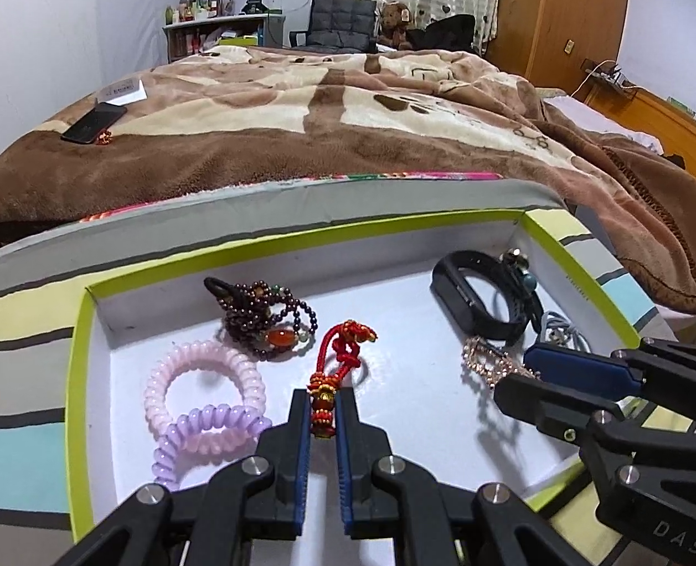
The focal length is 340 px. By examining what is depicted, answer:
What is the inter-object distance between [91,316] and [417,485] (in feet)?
0.488

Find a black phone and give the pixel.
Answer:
[94,123]

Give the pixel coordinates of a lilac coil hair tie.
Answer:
[204,435]

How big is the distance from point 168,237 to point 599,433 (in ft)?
0.805

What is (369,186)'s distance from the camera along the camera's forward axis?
0.267 meters

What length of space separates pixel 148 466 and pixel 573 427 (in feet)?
0.525

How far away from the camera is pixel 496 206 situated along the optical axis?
0.948ft

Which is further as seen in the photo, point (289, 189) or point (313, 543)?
point (289, 189)

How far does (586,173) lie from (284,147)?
2.394ft

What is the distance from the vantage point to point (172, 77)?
2.292 ft

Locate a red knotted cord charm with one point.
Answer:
[345,343]

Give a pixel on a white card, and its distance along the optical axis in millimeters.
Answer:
(122, 92), 565 millimeters

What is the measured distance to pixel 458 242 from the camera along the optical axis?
0.690ft

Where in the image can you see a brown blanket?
[326,113]

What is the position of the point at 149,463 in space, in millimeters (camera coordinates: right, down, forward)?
(-78, 71, 104)

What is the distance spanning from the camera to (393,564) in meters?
0.090

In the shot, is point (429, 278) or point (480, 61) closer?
point (429, 278)

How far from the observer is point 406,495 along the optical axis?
6.4cm

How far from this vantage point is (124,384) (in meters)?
0.127

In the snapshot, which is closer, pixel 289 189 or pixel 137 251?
pixel 137 251

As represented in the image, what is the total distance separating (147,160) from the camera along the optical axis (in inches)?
15.63

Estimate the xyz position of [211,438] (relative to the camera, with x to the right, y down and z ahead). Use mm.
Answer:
(-51, 58, 110)

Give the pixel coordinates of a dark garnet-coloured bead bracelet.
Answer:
(259,318)
